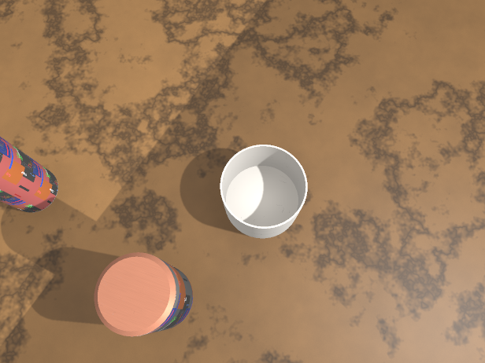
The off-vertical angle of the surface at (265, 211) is 90 degrees.
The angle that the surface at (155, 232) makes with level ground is 0 degrees.
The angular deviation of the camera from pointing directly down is 16 degrees.
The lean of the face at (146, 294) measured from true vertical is 90 degrees.
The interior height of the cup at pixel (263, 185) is 0.061 m.
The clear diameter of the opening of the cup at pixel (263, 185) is 0.084 m.
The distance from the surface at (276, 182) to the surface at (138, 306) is 0.216 m.
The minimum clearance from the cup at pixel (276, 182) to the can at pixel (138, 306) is 0.074 m.
